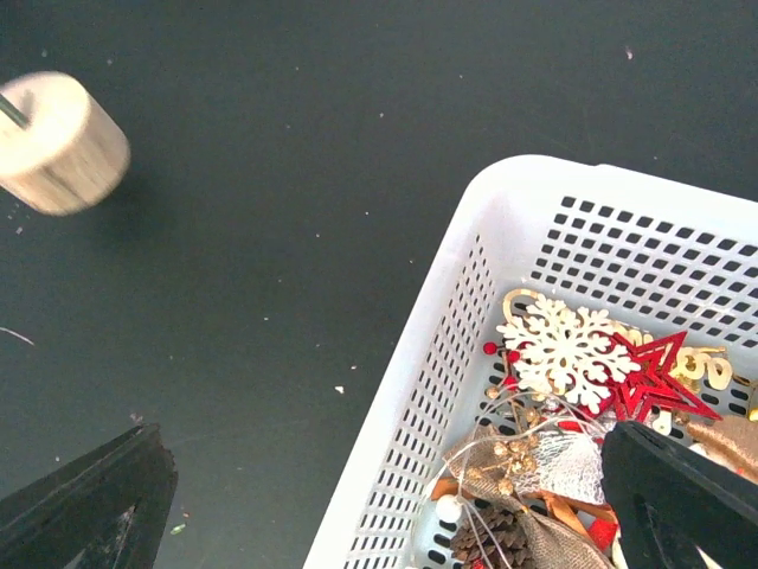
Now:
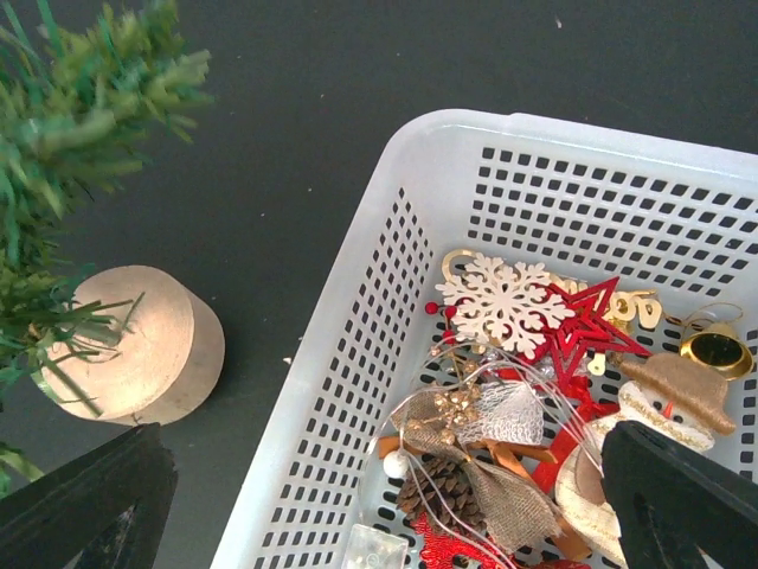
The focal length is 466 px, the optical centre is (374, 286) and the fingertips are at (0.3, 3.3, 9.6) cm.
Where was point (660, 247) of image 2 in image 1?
[737, 307]
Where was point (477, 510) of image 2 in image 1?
[534, 565]
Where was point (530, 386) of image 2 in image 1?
[591, 440]
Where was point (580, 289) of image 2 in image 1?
[646, 341]
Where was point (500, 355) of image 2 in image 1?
[561, 405]
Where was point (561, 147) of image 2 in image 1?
[649, 204]
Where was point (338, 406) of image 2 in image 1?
[404, 454]
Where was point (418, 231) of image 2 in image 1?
[486, 273]
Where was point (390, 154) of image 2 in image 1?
[471, 197]
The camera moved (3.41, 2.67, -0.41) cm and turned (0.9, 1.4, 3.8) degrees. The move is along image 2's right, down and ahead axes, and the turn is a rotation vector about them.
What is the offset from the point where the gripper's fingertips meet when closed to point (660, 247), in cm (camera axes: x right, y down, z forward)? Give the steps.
Same point in image 1: (737, 307)
Lens distortion: small
Without the rotation = (737, 307) rotated by (-0.9, -1.4, -3.8) degrees = (720, 291)
Shift in x = 720 - 660 = 60 px
Pixels from centre = 720 - 374 = 346 px
Depth = (focal length · move right - pixels from centre · move ahead) / shift = (466 · 3.41 - 346 · (-0.41)) / 60 = (1589.06 - (-141.86)) / 60 = 1730.92 / 60 = 28.8 cm
Right of the camera ≈ 17.9 cm
Down from the camera ≈ -2.4 cm
Offset = (right, down, depth) - fingertips = (17.9, -2.4, 28.8) - (0.3, 3.3, 9.6) = (17.6, -5.7, 19.2) cm
Would the fingertips close on that exact spot? no
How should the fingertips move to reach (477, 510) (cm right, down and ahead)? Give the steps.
Same point in image 1: (534, 565)
Lens distortion: small
Without the rotation = (534, 565) rotated by (-0.9, -1.4, -3.8) degrees = (541, 562)
Shift in x = 541 - 477 = 64 px
Pixels from centre = 541 - 374 = 167 px
Depth = (focal length · move right - pixels from centre · move ahead) / shift = (466 · 3.41 - 167 · (-0.41)) / 64 = (1589.06 - (-68.47)) / 64 = 1657.53 / 64 = 25.9 cm
Right of the camera ≈ 5.8 cm
Down from the camera ≈ 12.6 cm
Offset = (right, down, depth) - fingertips = (5.8, 12.6, 25.9) - (0.3, 3.3, 9.6) = (5.5, 9.3, 16.3) cm
Would the fingertips close on that exact spot? no
